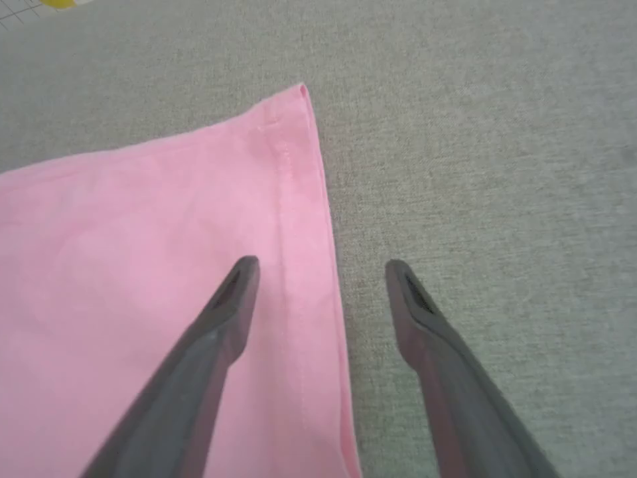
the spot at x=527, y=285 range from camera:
11.0 centimetres
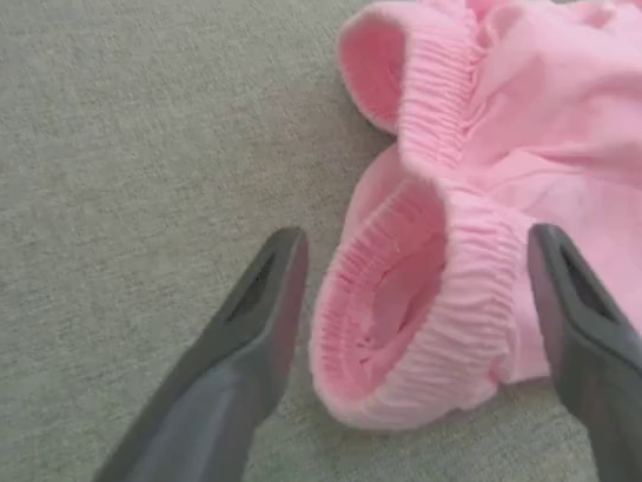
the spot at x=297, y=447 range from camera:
15.0 centimetres
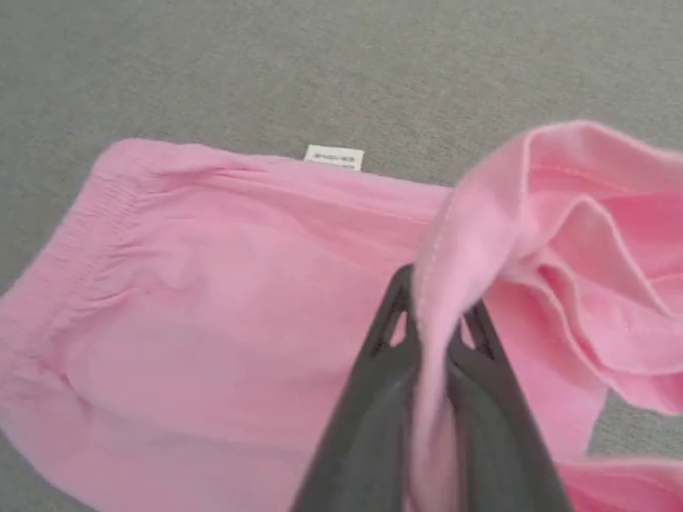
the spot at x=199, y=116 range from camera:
25.1 centimetres
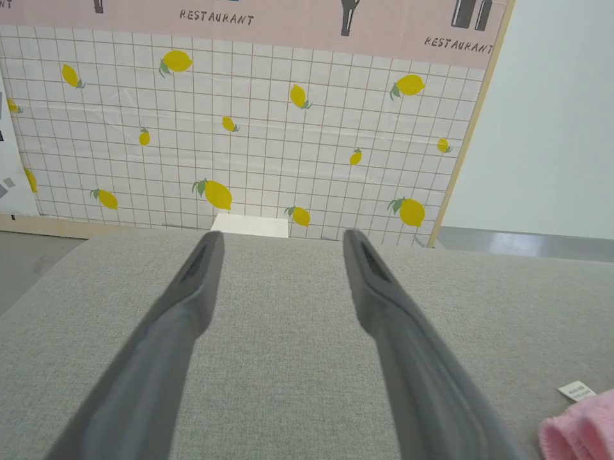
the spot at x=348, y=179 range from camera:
92.2 centimetres
